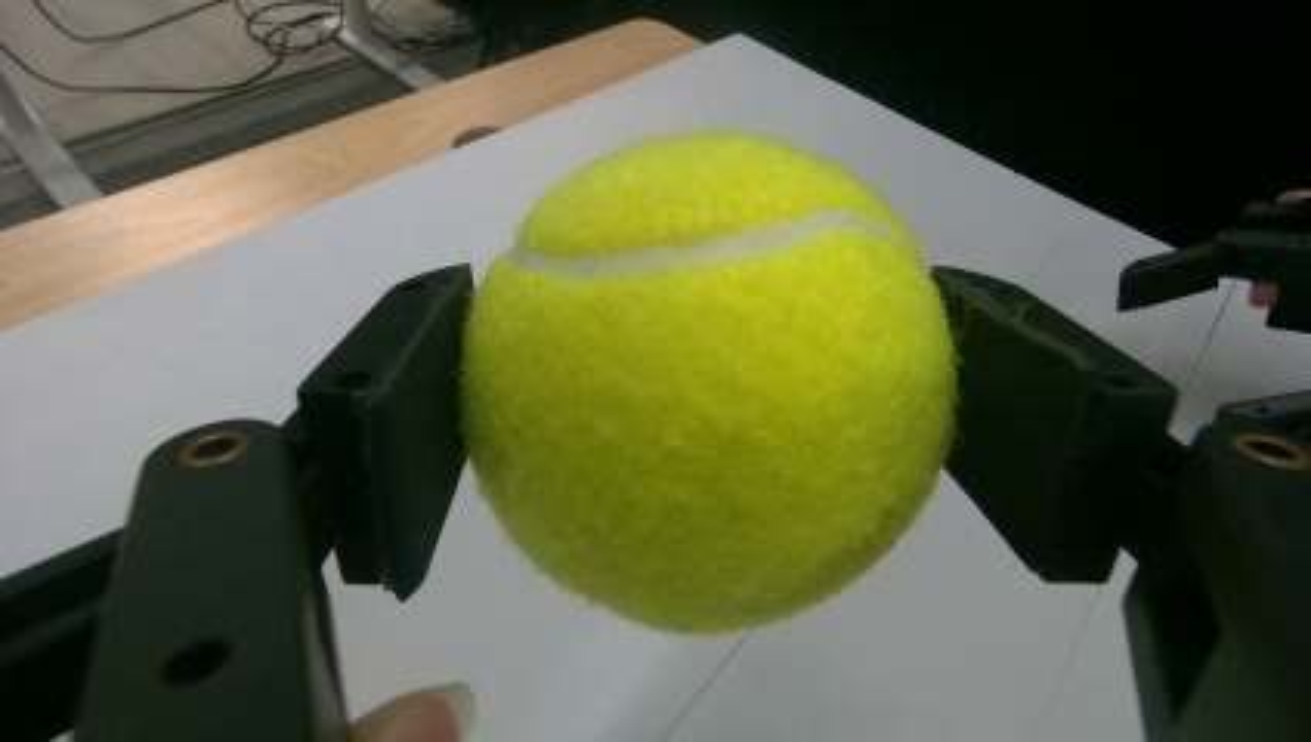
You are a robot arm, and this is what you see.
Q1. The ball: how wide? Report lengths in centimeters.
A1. about 6.6 centimetres

